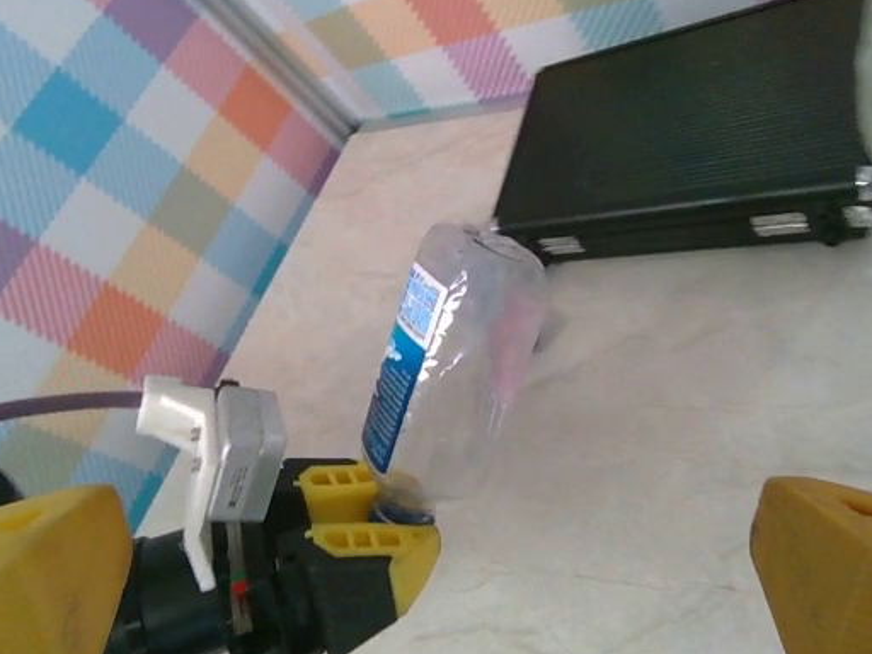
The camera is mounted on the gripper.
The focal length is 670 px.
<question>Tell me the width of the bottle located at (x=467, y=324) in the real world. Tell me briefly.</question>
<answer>Just about 6.1 cm.</answer>
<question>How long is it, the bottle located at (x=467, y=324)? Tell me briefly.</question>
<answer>About 14.4 cm.</answer>
